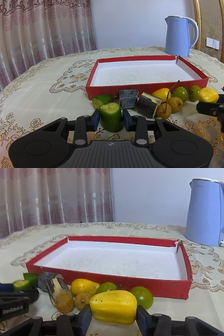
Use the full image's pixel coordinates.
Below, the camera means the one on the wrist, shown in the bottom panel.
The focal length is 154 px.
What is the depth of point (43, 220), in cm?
102.1
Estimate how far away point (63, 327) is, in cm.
7.7
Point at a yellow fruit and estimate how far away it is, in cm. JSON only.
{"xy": [114, 305], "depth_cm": 12.9}
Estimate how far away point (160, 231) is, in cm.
59.0
